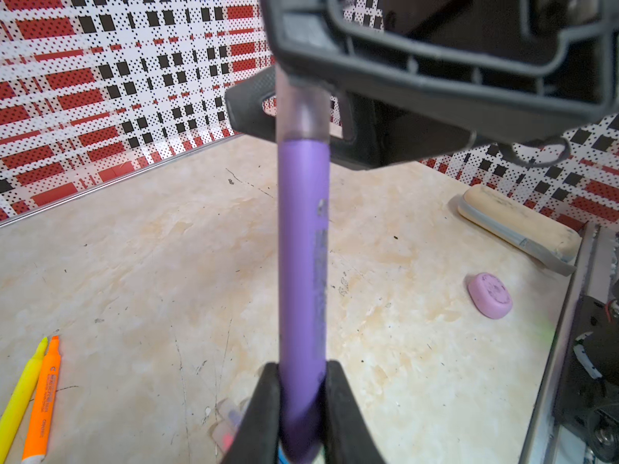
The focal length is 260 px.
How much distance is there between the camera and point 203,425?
0.257 meters

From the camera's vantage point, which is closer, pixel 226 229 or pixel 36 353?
pixel 36 353

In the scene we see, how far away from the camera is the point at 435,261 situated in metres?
0.423

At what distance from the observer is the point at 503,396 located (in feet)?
0.974

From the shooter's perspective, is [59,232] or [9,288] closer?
[9,288]

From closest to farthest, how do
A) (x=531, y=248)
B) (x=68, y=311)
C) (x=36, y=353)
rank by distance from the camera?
(x=36, y=353)
(x=68, y=311)
(x=531, y=248)

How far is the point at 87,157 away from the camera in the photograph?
0.508m

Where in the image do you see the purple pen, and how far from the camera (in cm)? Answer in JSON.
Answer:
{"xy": [302, 261], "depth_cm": 6.7}

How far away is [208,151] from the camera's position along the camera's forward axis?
612mm

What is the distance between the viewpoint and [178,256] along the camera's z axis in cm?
39.7

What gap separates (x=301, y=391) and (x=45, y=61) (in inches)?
24.09

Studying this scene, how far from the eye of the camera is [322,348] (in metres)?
0.073

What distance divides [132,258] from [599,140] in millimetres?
788

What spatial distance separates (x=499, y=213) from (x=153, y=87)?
701 millimetres

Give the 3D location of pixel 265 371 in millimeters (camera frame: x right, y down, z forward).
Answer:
(-13, 38, 76)

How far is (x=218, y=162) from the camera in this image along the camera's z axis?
1.911 feet

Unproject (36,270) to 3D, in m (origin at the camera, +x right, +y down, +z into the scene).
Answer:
(-0.394, 0.052, 0.361)

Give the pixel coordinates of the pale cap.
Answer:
(302, 108)

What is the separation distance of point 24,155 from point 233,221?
1.253 ft
